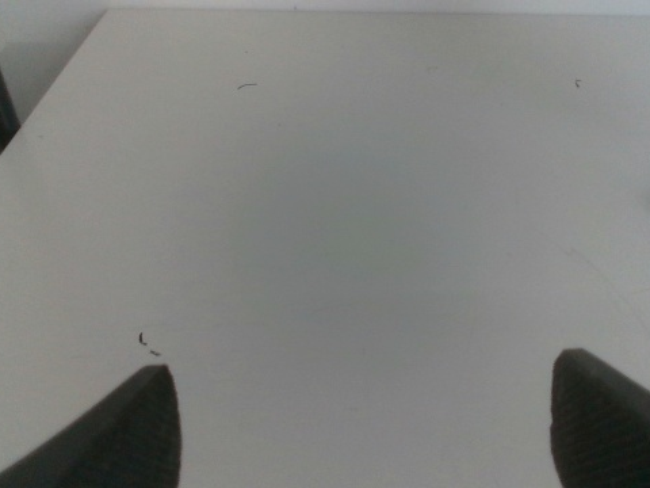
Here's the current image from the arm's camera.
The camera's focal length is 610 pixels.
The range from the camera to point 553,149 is 15.6 inches.
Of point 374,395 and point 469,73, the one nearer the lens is point 374,395.
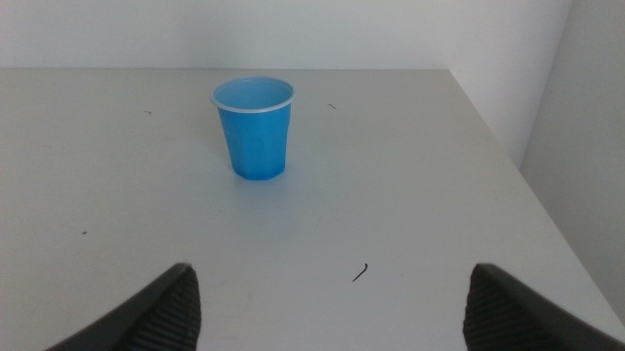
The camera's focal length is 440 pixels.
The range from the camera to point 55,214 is 14.2 inches.
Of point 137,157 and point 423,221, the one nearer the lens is point 423,221.
